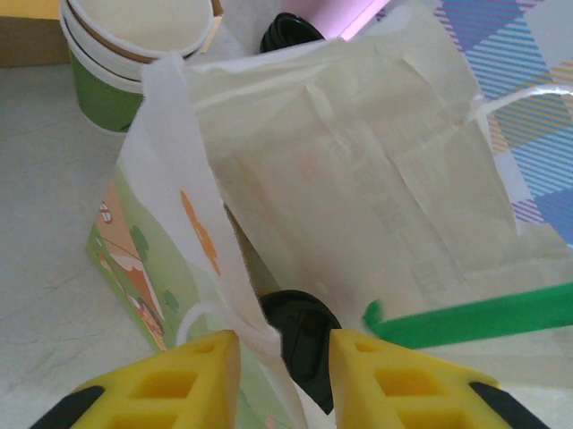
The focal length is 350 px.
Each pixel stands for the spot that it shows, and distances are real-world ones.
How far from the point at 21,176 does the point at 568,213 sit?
2.320 ft

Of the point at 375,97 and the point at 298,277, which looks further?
the point at 298,277

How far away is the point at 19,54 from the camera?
28.3 cm

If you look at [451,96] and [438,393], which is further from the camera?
[451,96]

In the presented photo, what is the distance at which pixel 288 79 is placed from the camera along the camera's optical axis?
6.81 inches

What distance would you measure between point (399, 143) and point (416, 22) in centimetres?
5.9

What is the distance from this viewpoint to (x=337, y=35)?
0.46m

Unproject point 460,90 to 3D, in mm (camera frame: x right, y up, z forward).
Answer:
(78, 54, 151)

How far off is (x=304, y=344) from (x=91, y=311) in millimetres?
175

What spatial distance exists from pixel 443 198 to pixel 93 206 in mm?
272

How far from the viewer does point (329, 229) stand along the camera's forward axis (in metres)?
0.25

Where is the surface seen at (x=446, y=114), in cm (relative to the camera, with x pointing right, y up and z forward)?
(7.6, 4.6, 16.0)

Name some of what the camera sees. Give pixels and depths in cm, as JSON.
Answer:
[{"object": "bag", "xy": [358, 179], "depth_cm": 21.3}, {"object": "takeout coffee", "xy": [117, 75], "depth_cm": 22.6}]

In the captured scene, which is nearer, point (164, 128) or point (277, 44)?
point (164, 128)

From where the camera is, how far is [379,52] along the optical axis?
0.16 m

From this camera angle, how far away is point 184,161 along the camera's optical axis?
7.9 cm

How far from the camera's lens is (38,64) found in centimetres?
30.0

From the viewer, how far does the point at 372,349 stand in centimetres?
7.8
